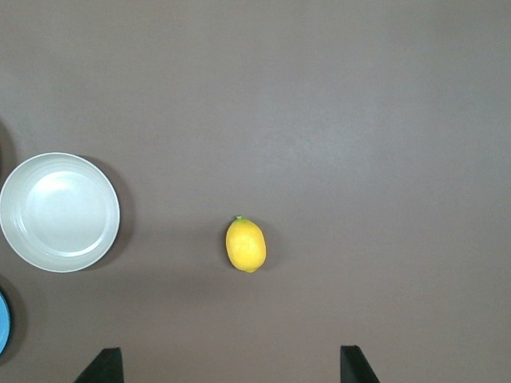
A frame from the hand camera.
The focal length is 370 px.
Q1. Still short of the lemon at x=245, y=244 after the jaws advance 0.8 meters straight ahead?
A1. no

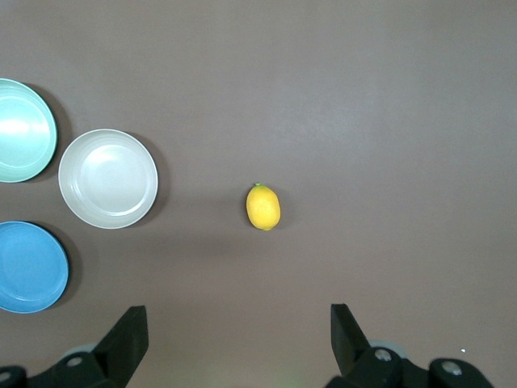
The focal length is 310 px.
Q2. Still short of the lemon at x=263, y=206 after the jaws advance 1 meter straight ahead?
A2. no

